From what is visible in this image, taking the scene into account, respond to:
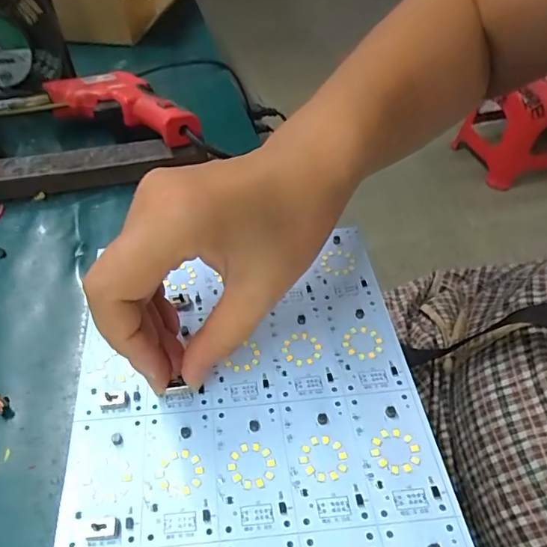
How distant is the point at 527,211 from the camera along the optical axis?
143.8 centimetres

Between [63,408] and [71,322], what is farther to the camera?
[71,322]

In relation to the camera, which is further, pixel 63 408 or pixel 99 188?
pixel 99 188

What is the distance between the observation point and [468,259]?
4.633 feet

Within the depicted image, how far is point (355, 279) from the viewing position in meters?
0.283

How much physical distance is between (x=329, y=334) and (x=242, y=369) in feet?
0.167

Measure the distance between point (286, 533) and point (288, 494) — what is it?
0.016 meters

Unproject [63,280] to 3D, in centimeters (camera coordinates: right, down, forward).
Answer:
(-14.6, 0.5, 32.3)

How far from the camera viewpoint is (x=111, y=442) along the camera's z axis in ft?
0.688

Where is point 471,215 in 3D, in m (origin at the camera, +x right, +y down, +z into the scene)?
(0.551, -0.158, 1.407)

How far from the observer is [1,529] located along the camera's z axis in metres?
0.210

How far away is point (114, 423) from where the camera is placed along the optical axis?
8.53 inches

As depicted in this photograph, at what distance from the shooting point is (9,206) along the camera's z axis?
0.379 metres

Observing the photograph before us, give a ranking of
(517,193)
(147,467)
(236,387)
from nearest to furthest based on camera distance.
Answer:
(147,467) < (236,387) < (517,193)

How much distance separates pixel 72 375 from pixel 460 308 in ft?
1.002

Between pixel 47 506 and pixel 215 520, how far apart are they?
0.092m

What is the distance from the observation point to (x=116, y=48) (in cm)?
57.4

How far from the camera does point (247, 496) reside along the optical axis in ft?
0.639

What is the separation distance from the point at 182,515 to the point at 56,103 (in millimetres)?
376

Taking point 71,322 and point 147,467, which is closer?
point 147,467

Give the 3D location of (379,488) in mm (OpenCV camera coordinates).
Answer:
(45, 91, 198)

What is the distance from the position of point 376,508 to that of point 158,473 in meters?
0.094

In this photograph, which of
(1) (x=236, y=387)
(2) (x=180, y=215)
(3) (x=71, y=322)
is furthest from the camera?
(3) (x=71, y=322)
